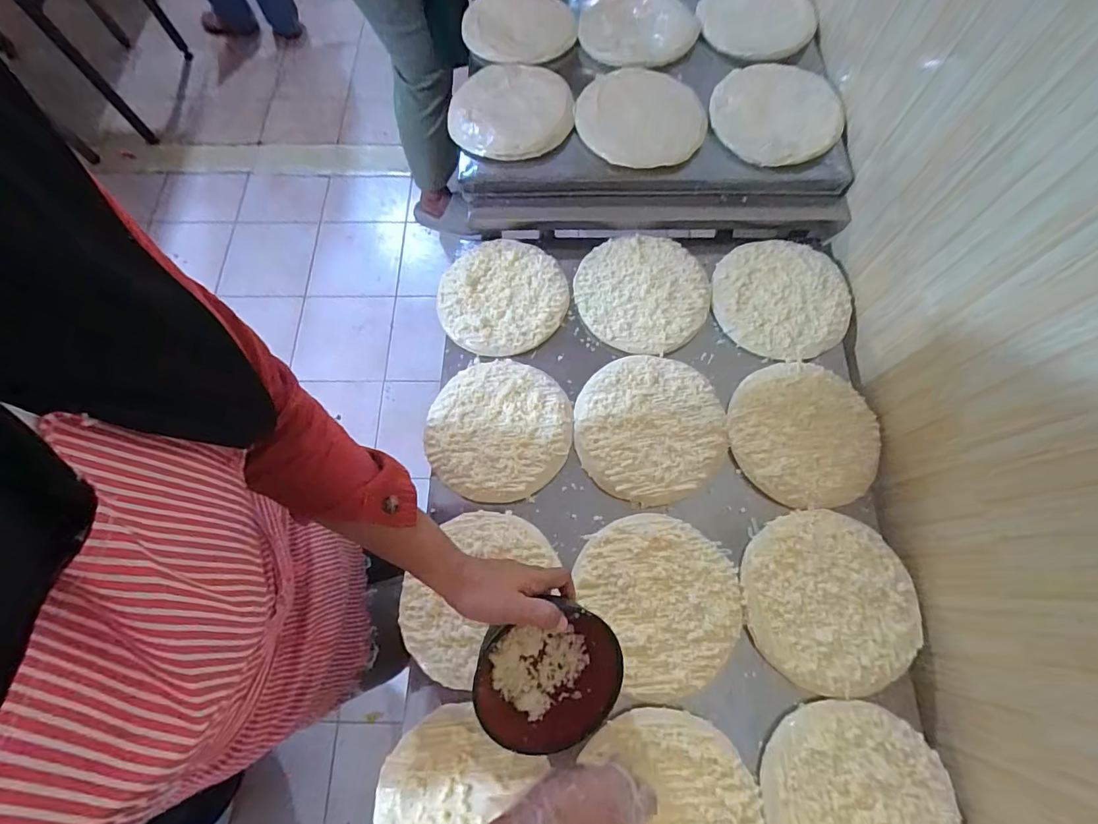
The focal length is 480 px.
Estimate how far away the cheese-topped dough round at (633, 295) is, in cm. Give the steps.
Edge pixels: (572, 294), (710, 294)
Actual size ≈ 21.0 cm
Size in pixels = 710 - 572 = 138 px
Depth = focal length * actual size / size in pixels = 480 * 21.0 / 138 = 73.0 cm
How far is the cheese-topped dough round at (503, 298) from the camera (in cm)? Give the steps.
Edge pixels: (436, 298), (570, 298)
Actual size ≈ 20.6 cm
Size in pixels = 570 - 436 = 134 px
Depth = focal length * actual size / size in pixels = 480 * 20.6 / 134 = 73.8 cm
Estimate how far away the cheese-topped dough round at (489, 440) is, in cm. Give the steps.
Edge pixels: (423, 432), (572, 432)
Actual size ≈ 20.6 cm
Size in pixels = 572 - 423 = 149 px
Depth = focal length * actual size / size in pixels = 480 * 20.6 / 149 = 66.4 cm
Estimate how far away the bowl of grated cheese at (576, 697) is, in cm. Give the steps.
Edge pixels: (547, 595), (547, 756)
Actual size ≈ 16.4 cm
Size in pixels = 756 - 595 = 161 px
Depth = focal length * actual size / size in pixels = 480 * 16.4 / 161 = 48.9 cm
